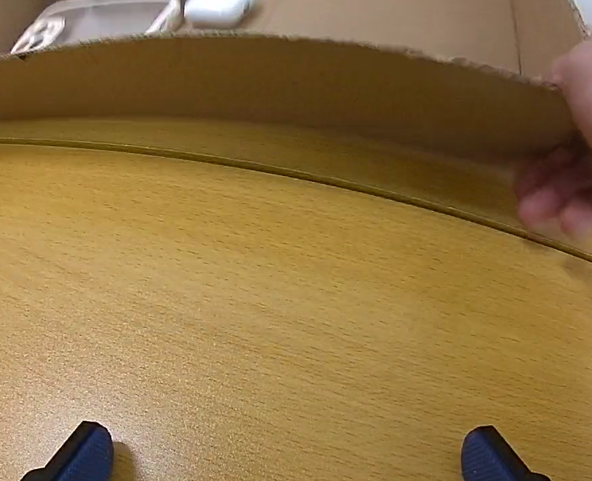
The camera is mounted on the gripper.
Prompt: How far is pixel x=167, y=287 away from pixel x=174, y=149?
A. 14.1 inches B. 1.5 inches C. 3.2 inches D. 6.7 inches
Response: C.

Prompt: I want to know how far pixel x=261, y=281 is from pixel x=305, y=479.
A. 1.3 inches B. 2.7 inches
Response: B.

Prompt: Distance between pixel x=237, y=184 and pixel x=261, y=413 please
A. 4.1 inches B. 2.5 inches
Response: A.

Prompt: Is pixel x=261, y=413 farther from the camera than pixel x=218, y=290, or is it the other way around?
A. pixel x=261, y=413 B. pixel x=218, y=290
Response: B.

Prompt: How far back from the lens is pixel x=167, y=287?
A. 8.5 inches B. 5.6 inches C. 19.3 inches D. 12.8 inches
Response: B.

Prompt: Between pixel x=305, y=479 and pixel x=261, y=281, what's closest to the camera?
A. pixel x=261, y=281 B. pixel x=305, y=479
Response: B.

Prompt: depth of pixel x=237, y=184
A. 7.2 inches B. 3.4 inches
Response: A.

Prompt: distance from camera to pixel x=174, y=149?
A. 1.9 inches B. 15.3 inches C. 3.8 inches D. 7.6 inches
Response: D.

